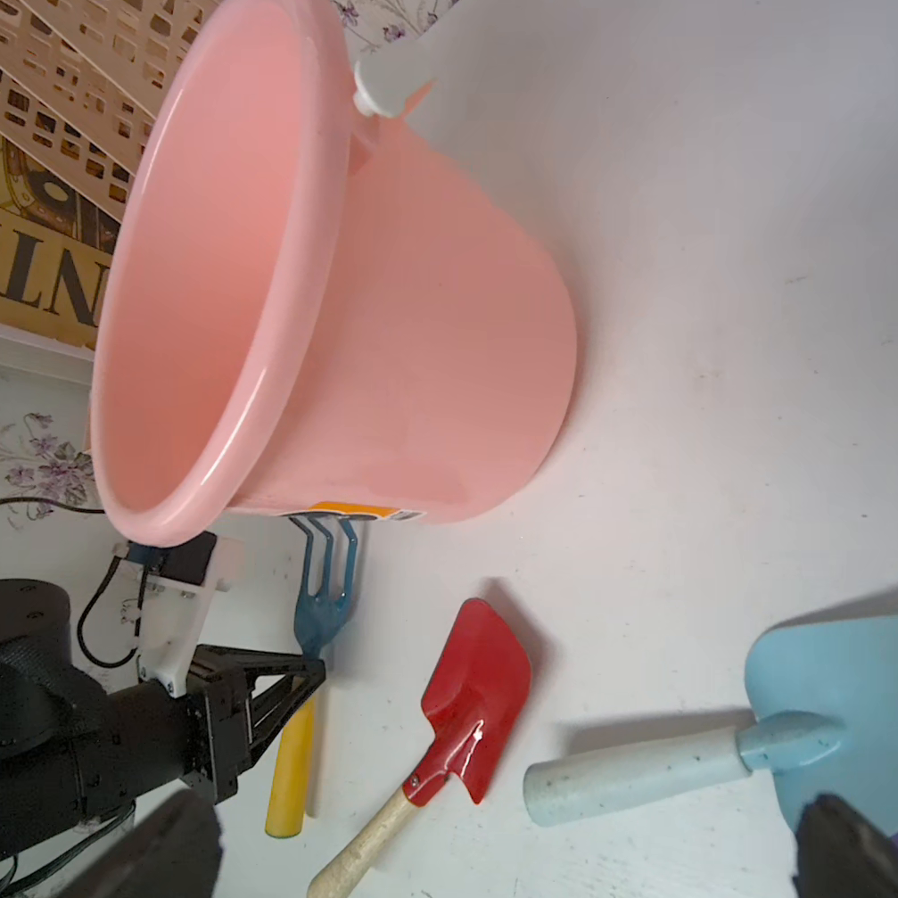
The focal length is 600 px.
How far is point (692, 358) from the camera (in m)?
0.284
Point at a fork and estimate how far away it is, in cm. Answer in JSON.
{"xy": [323, 610], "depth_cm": 45.6}
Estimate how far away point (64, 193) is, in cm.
56.0
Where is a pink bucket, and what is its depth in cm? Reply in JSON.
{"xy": [335, 358], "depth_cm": 20.9}
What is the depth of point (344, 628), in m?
0.445
